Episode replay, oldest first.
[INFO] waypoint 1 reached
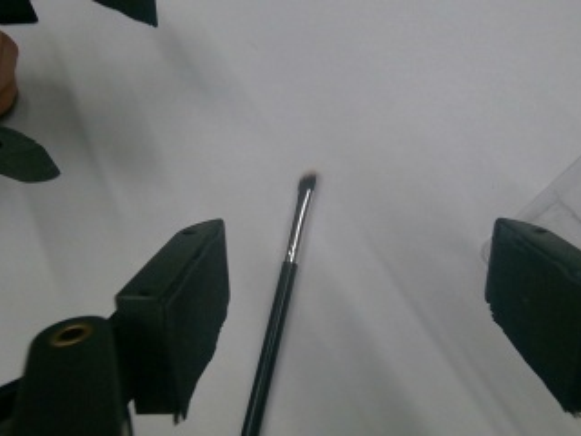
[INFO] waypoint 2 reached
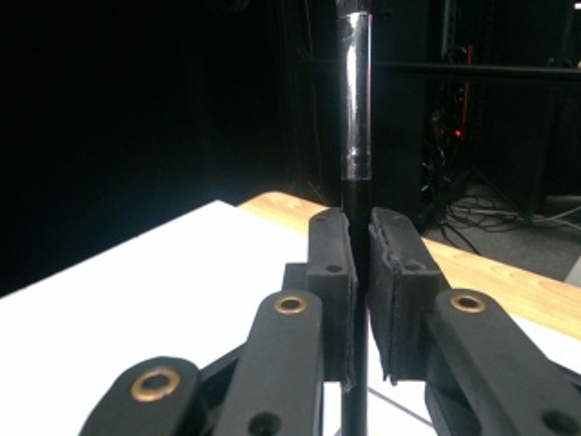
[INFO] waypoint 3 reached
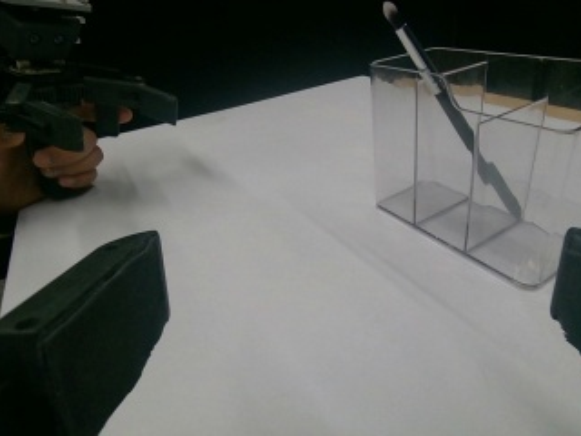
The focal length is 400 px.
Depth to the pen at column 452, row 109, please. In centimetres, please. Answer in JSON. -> {"value_cm": 19.5}
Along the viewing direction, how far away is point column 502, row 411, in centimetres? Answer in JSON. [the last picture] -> {"value_cm": 14.5}
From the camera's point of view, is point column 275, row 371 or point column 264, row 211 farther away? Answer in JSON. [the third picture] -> {"value": "point column 264, row 211"}
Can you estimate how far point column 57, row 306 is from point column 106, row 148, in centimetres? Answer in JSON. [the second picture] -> {"value_cm": 58.0}
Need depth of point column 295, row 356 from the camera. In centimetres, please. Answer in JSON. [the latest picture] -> {"value_cm": 18.6}
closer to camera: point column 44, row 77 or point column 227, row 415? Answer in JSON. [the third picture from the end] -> {"value": "point column 227, row 415"}
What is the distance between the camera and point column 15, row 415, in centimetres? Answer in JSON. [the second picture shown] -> {"value_cm": 29.6}
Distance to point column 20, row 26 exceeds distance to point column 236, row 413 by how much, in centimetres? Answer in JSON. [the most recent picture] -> {"value_cm": 13.7}
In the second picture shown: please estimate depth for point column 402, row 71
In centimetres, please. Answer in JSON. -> {"value_cm": 105.0}
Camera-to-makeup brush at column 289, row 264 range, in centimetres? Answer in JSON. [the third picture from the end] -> {"value_cm": 19.6}
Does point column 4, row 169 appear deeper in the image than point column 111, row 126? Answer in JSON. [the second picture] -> {"value": false}
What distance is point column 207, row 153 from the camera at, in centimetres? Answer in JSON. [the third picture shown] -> {"value_cm": 43.6}
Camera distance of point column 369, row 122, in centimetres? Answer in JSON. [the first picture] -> {"value_cm": 22.9}
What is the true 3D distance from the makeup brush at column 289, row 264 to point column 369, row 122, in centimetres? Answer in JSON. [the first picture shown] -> {"value_cm": 9.7}
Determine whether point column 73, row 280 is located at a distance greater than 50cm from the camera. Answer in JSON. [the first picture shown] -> {"value": false}
